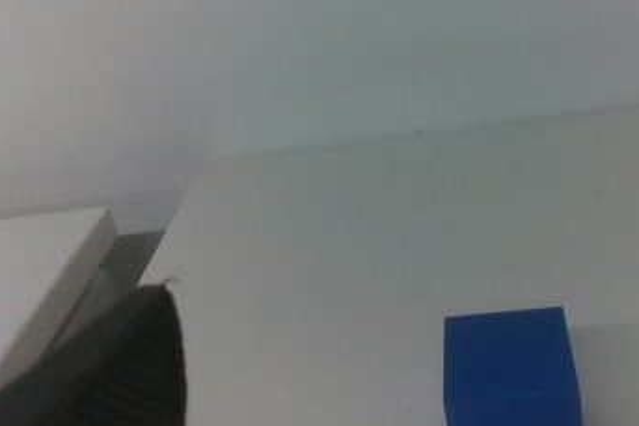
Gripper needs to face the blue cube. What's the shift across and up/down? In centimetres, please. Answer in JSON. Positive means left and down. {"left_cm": -3.3, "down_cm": 13.7}
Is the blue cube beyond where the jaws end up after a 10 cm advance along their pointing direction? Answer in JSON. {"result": true}
